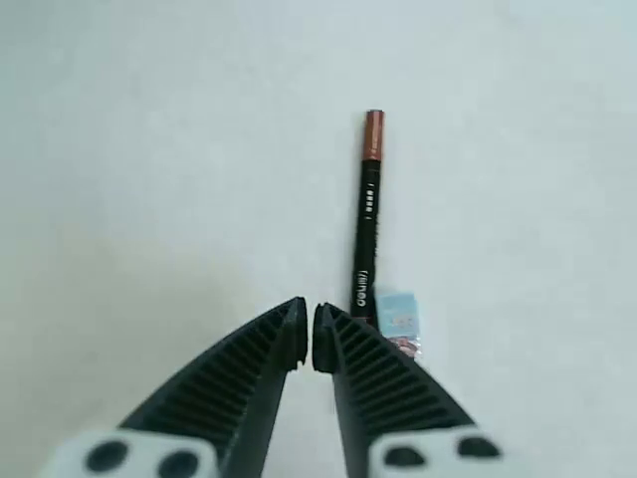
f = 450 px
(1) Not the pixel distance, the real one: how far is the spot at pixel (426, 208) from the spot at pixel (319, 399) in cm?
Solution: 10 centimeters
(2) Between the spot at pixel (248, 189) and the spot at pixel (326, 310), which is at greater depth?
Solution: the spot at pixel (248, 189)
(3) Which is more close to camera, the spot at pixel (204, 168) or the spot at pixel (123, 460)?
Solution: the spot at pixel (123, 460)
(4) From where this photo was taken, how far away is the spot at pixel (319, 399) in cm?
Solution: 20 centimeters
(5) distance from camera to the spot at pixel (565, 284) in cm?
Solution: 20 centimeters
(6) Could you estimate how far the spot at pixel (426, 208) is from the camera in cm?
Solution: 21 centimeters
